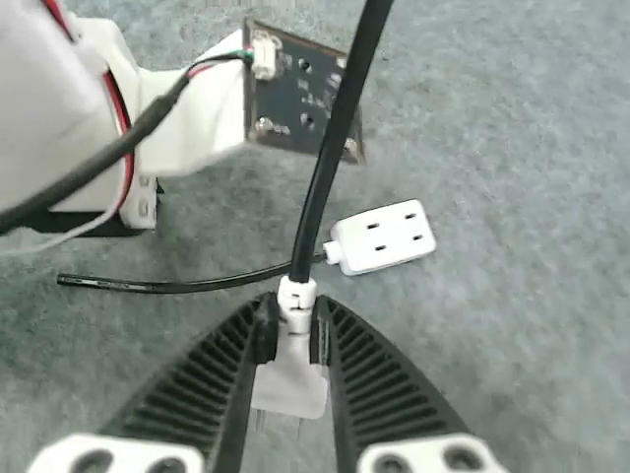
In this image, the depth of the white outlet socket is roughly 22.9 cm.
The estimated width of the white outlet socket is 3.1 cm.
